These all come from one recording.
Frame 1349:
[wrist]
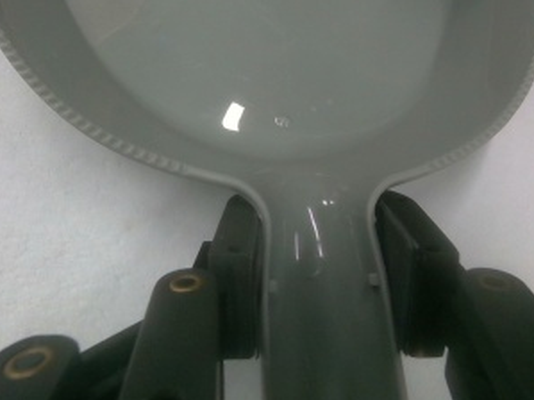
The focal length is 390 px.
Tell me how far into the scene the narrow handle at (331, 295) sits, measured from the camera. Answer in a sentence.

Seen from the camera, the narrow handle at (331, 295) lies at a depth of 0.086 m.

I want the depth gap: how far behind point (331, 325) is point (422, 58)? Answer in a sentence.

Behind point (331, 325), at a greater camera distance, sits point (422, 58), by 0.062 m.

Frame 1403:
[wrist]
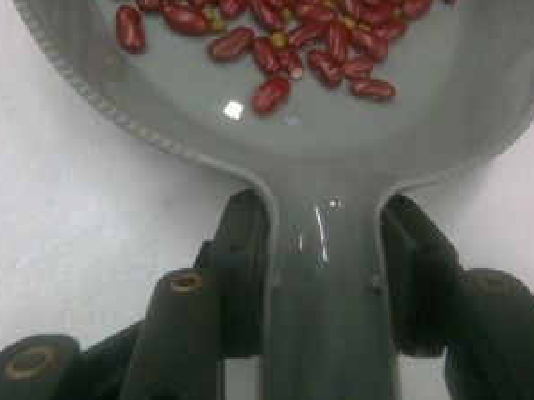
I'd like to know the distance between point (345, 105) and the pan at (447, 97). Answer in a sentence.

As the crow flies, point (345, 105) to the pan at (447, 97) is 0.040 m.

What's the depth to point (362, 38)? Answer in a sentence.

The image puts point (362, 38) at a depth of 0.134 m.

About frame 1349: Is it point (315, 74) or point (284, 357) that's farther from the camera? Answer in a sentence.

Of point (315, 74) and point (284, 357), the one sitting further away is point (315, 74).

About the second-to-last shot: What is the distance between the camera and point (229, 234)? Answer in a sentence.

Point (229, 234) sits 0.083 m from the camera.

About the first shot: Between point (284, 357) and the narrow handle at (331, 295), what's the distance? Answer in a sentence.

The narrow handle at (331, 295) lies at a distance from point (284, 357) of about 0.017 m.

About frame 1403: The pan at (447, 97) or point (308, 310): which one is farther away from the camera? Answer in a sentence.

For the pan at (447, 97) versus point (308, 310), the deeper object is the pan at (447, 97).

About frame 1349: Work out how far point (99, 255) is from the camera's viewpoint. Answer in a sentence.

The image puts point (99, 255) at a depth of 0.115 m.

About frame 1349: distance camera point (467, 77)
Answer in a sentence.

Point (467, 77) is at a depth of 0.131 m.

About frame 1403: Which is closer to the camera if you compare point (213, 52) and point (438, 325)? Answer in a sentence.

In the depth comparison of point (213, 52) and point (438, 325), the closer one is point (438, 325).

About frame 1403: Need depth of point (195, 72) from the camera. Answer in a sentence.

The estimated depth of point (195, 72) from the camera is 0.119 m.

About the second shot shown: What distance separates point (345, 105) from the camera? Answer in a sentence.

In camera coordinates, point (345, 105) has a depth of 0.124 m.

